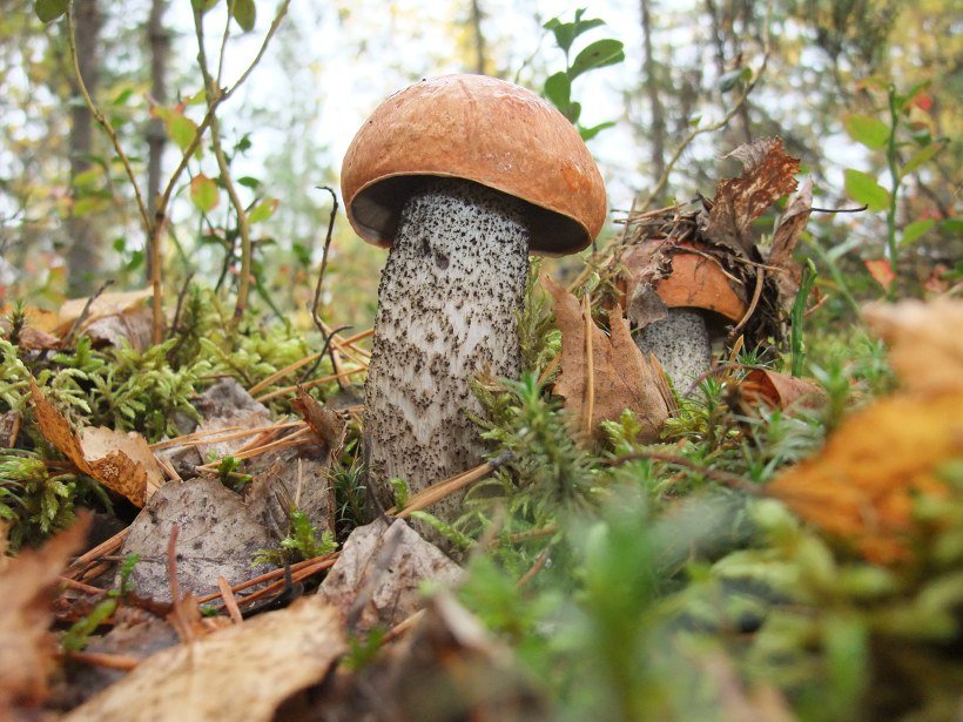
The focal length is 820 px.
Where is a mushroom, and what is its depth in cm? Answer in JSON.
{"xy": [455, 255], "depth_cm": 26.5}
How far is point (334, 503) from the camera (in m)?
0.26
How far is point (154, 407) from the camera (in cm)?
31.9
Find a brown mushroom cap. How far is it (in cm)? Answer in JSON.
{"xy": [477, 155], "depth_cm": 23.9}
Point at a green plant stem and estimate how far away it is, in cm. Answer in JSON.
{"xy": [894, 191], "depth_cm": 34.0}
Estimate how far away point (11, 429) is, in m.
0.28
